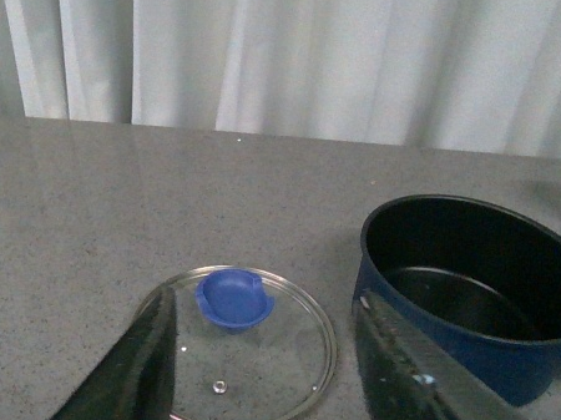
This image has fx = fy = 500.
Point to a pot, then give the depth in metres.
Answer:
(x=479, y=293), 0.453 metres
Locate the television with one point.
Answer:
no television in this image
